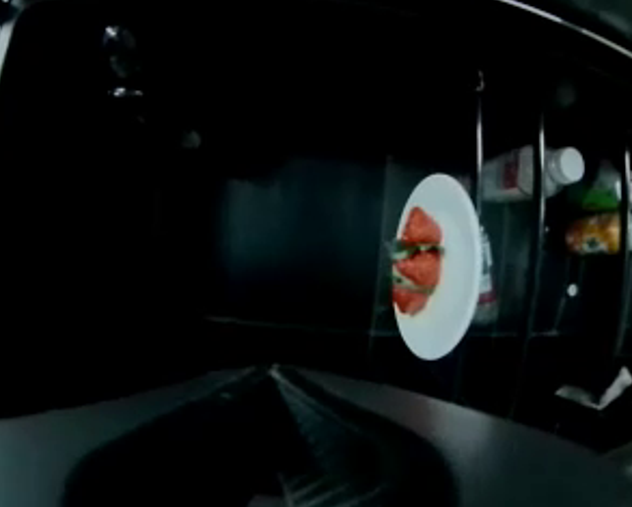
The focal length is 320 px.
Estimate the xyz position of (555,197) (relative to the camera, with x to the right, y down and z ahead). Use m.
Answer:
(0.412, -0.082, 0.500)

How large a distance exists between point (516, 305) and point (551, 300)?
10.7 centimetres

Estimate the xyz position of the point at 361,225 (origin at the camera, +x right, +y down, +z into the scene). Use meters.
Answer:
(0.066, -0.040, 0.477)

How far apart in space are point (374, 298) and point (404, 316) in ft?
0.593

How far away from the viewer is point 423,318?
0.289 metres

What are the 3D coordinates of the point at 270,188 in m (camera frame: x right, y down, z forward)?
(-0.065, -0.092, 0.461)

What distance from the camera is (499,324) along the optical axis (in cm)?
52.7

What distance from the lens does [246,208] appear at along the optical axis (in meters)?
0.463

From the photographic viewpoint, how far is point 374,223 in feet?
1.563

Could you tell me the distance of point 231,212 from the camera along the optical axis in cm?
46.1

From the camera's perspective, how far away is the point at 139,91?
209mm

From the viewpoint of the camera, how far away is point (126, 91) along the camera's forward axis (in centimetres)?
20.4

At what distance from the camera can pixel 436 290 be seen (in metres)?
0.273

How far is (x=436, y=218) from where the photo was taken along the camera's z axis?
0.273m

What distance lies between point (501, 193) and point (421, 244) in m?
0.231

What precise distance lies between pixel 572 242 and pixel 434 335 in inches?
16.34
